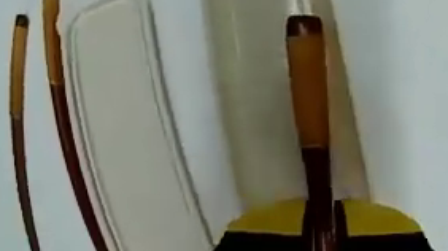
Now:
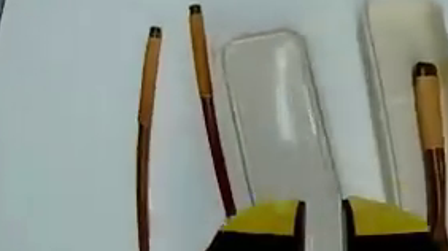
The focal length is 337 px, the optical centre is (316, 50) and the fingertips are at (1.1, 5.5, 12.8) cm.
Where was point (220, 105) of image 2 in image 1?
[69, 91]
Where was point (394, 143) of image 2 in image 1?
[238, 107]
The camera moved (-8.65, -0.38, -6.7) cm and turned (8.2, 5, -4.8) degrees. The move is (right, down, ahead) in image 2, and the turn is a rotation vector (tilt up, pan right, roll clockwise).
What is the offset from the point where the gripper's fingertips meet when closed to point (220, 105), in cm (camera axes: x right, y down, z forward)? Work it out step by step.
Same point in image 1: (69, 91)
Lens distortion: too large to triangulate
Estimated depth ≈ 19.3 cm
Right of the camera ≈ -5.8 cm
Down from the camera ≈ 3.3 cm
From the fingertips = (right, down, depth) − fingertips = (-5.8, 3.3, 19.3) − (1.1, 5.5, 12.8) = (-6.9, -2.2, 6.5) cm
Is that point where the fingertips would close? no
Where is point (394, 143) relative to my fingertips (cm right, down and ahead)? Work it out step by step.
Same point in image 1: (238, 107)
Lens distortion: small
With the camera's turn undone = (238, 107) rotated by (-8.2, -5, 4.8) degrees = (196, 152)
Disparity in x = 196 − 394 = -198 px
Pixels from centre = 196 − 316 = -120 px
Depth = (focal length × move right − pixels from centre × move ahead) / disparity = (337 × (-8.65) − (-120) × (-6.7)) / (-198) = (-2915.05 − 804) / (-198) = -3719.05 / (-198) = 18.8 cm
Right of the camera ≈ 4.6 cm
Down from the camera ≈ 5.4 cm
From the fingertips = (right, down, depth) − fingertips = (4.6, 5.4, 18.8) − (1.1, 5.5, 12.8) = (3.5, -0.1, 6.0) cm
Is that point where the fingertips would close? no
